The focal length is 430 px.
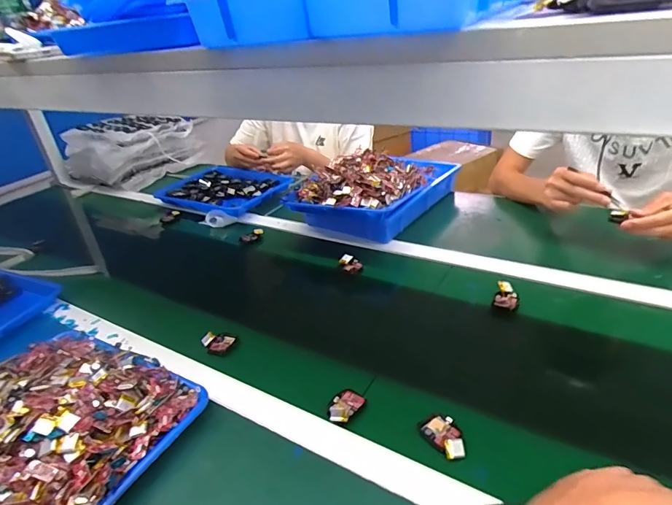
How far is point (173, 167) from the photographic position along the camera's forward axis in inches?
54.02

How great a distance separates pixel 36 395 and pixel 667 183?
115.3 cm

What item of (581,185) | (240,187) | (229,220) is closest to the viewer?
(581,185)

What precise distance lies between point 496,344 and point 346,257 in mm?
298

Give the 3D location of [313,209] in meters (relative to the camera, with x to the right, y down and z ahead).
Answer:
(-0.045, -0.086, 0.847)

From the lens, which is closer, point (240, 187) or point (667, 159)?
point (667, 159)

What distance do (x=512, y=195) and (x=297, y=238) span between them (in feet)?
1.648

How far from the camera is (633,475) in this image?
0.355m

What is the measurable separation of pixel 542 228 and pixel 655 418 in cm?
40.2

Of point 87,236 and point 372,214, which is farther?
point 87,236

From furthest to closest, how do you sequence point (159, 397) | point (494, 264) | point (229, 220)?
point (229, 220)
point (494, 264)
point (159, 397)

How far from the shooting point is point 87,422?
48.0cm

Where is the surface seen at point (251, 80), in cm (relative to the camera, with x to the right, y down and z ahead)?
(-6.6, -13.3, 33.2)

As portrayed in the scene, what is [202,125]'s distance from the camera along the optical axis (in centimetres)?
138.5

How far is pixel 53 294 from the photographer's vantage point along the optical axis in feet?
2.590

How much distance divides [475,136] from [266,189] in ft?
6.234

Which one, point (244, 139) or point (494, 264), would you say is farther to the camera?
point (244, 139)

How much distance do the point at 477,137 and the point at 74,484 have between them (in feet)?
8.642

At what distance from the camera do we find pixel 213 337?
26.09 inches

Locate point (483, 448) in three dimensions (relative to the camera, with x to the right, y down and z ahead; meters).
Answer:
(0.160, 0.212, 0.466)

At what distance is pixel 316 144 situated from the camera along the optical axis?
1.252 m

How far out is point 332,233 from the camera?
93.5 centimetres

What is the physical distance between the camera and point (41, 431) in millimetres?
466
